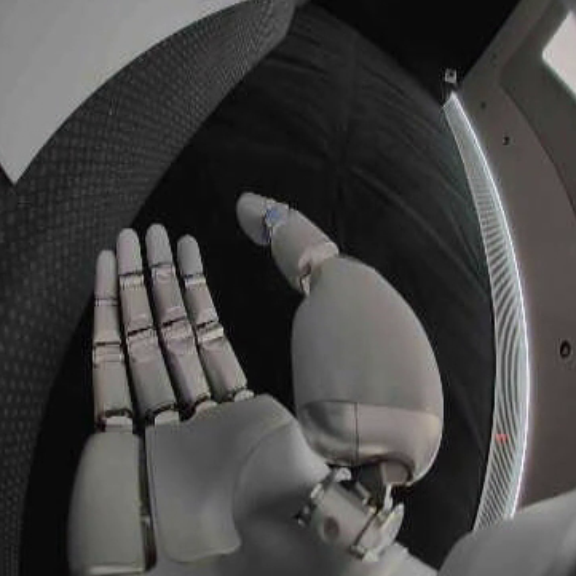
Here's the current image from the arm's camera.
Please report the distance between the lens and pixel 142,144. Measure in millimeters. 173 mm
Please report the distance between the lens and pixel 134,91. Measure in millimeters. 123 mm
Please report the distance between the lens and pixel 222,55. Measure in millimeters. 229 mm
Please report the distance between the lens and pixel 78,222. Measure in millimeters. 124 mm
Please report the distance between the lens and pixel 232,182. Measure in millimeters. 292 mm
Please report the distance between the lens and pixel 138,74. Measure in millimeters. 115 mm
